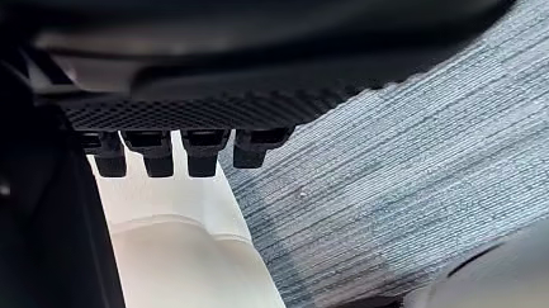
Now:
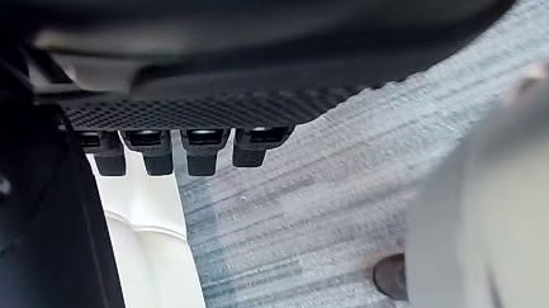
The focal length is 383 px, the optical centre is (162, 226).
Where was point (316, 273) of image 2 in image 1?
[406, 262]
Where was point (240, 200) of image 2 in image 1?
[298, 198]
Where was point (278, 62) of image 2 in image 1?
on the gripper
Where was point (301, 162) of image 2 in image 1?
[363, 146]
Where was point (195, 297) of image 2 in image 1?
out of view
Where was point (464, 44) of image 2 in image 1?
on the gripper
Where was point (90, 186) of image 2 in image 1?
on the gripper
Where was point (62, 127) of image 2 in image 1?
on the gripper
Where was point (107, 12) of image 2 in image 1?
on the gripper
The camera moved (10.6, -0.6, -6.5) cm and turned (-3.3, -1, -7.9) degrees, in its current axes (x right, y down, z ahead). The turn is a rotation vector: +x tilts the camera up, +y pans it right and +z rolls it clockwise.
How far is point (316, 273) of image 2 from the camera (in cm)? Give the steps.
Match in image 1: (406, 262)
Lens distortion: small
Without the rotation = (406, 262) rotated by (3.3, 1, 7.9) degrees = (408, 274)
Shift in x = 408 − 316 = 92 px
Pixels from centre = 408 − 162 = 246 px
Depth = (focal length × move right − pixels from centre × move ahead) / shift = (383 × 10.6 − 246 × (-6.5)) / 92 = (4059.8 − (-1599)) / 92 = 5658.8 / 92 = 61.5 cm
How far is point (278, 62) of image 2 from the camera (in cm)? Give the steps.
Match in image 1: it moves with the camera, so can't triangulate
Depth by eye ≈ 5.1 cm
